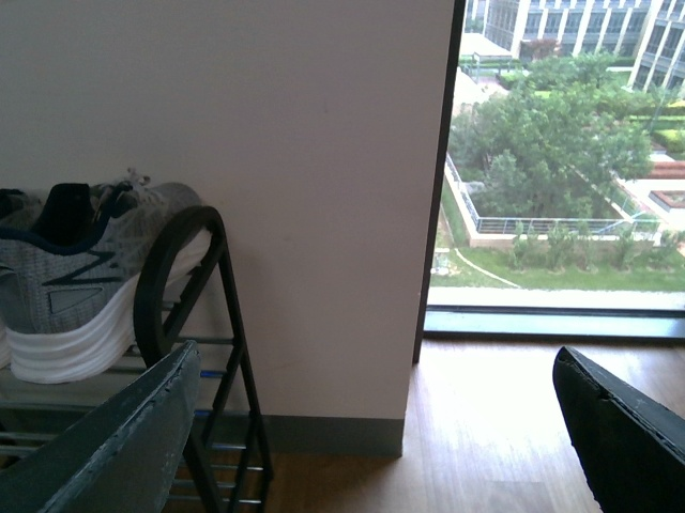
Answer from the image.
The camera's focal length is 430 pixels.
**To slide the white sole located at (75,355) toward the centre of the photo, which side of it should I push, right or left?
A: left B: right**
A

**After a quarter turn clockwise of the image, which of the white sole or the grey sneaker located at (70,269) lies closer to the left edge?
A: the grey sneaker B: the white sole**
B

